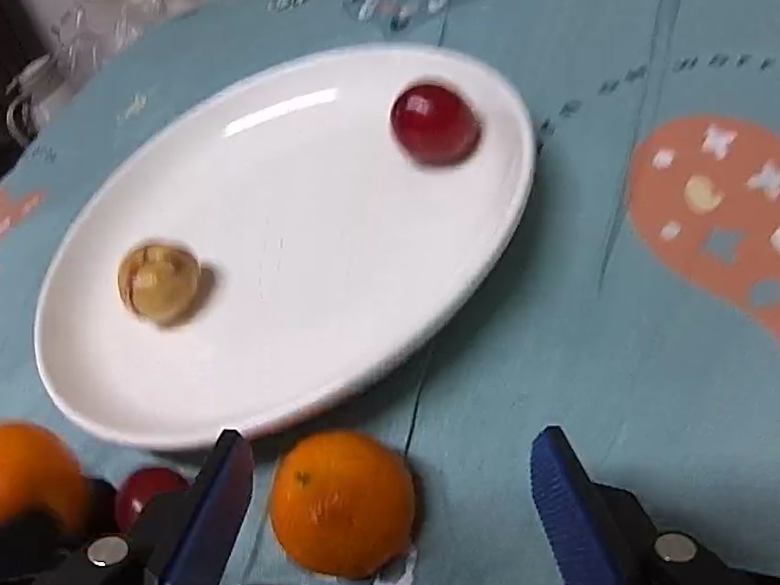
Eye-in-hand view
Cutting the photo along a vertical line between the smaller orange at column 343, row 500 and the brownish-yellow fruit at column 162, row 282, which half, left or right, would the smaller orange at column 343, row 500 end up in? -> right
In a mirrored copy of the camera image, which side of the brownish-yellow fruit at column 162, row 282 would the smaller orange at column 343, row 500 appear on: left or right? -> left
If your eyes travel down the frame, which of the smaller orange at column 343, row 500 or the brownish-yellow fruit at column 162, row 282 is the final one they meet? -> the smaller orange
